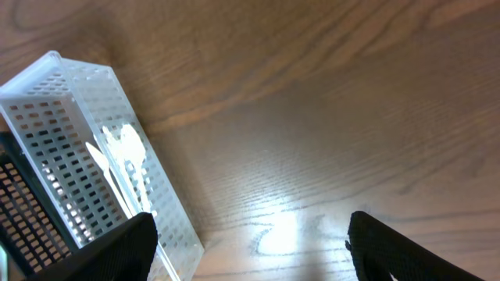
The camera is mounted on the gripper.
Prompt: Does the white basket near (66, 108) appear on the left or right relative to the tool tip?
Response: Left.

Prompt: How far must the jaws travel forward to reach the level of the white basket?
Response: Around 30.1 cm.

